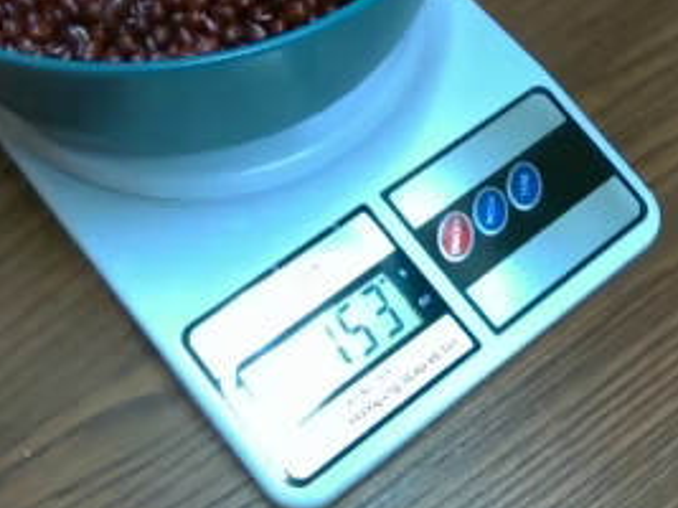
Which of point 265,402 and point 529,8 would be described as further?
point 529,8

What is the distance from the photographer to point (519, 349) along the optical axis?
239mm

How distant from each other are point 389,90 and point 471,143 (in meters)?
0.031

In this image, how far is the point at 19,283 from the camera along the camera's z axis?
0.264 meters

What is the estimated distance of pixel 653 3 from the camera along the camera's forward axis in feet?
1.024

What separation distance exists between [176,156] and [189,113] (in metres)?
0.035

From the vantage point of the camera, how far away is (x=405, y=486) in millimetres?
235

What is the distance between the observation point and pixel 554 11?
31.0 cm

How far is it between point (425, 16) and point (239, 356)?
0.128 metres

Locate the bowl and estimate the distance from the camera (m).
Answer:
[227,85], 0.185 m

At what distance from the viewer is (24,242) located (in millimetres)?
270

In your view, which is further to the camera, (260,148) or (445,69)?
(445,69)

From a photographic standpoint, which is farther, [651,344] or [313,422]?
[651,344]

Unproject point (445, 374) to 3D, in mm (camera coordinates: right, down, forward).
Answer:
(31, 35, 234)

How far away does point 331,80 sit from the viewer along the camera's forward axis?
0.683ft

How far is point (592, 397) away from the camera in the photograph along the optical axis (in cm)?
24.5

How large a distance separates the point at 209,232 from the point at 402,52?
8.0cm

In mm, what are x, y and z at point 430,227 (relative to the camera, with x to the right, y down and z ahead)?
(28, -8, 250)
